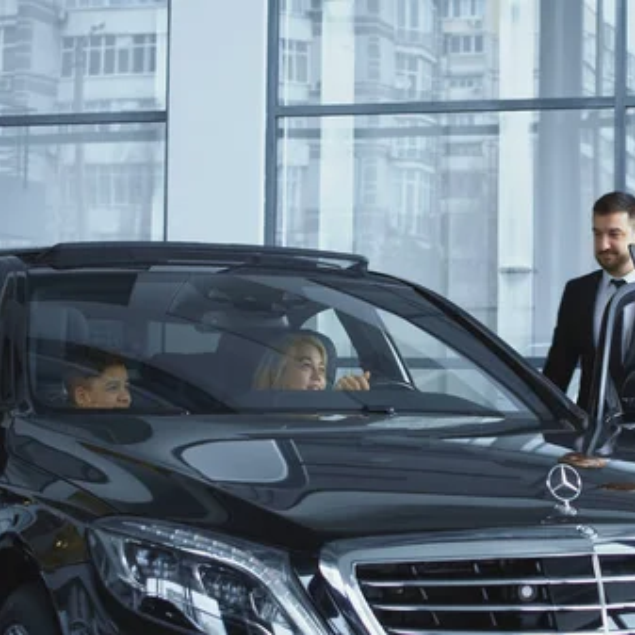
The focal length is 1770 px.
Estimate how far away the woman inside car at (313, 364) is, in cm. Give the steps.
Opposite edges: (253, 377), (370, 377)
Actual span ~ 32.1 cm
Apparent span = 370 - 253 = 117 px
Depth = focal length * actual span / apparent span = 1770 * 32.1 / 117 = 485.6 cm
